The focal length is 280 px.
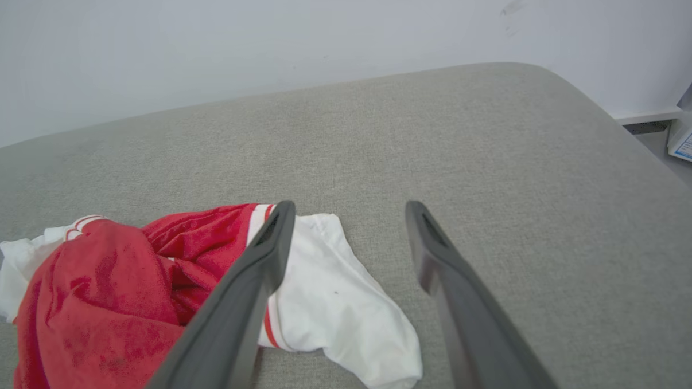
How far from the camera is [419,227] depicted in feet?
0.299

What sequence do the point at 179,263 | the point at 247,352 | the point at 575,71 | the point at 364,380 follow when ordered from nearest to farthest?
the point at 247,352 → the point at 364,380 → the point at 179,263 → the point at 575,71

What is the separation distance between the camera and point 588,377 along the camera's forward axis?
149mm

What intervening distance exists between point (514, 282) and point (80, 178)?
481 mm

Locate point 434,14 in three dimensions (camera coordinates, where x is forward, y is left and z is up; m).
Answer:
(0.520, -0.167, 0.342)

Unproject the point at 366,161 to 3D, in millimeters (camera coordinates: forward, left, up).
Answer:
(284, -21, 34)

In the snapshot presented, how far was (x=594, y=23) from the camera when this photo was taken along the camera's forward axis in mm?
534

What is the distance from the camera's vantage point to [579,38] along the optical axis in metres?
0.554

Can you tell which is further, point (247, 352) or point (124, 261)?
point (124, 261)

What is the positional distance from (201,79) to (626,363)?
732 mm

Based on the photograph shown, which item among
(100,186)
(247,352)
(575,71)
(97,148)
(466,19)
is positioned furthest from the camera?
(575,71)

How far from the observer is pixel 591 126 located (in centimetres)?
29.5

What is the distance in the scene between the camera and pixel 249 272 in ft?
0.251

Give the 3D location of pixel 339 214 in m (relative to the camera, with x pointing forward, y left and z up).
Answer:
(0.244, 0.006, -0.017)

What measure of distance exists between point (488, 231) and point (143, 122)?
1.642 feet

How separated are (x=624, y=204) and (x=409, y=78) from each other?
297 mm

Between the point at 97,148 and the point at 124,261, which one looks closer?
the point at 124,261

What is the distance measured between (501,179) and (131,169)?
0.409 meters

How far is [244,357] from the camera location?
0.065 m

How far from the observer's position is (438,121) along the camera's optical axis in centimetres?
31.9

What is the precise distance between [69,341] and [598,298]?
306 mm

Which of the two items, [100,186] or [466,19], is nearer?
[100,186]

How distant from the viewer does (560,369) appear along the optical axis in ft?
0.506
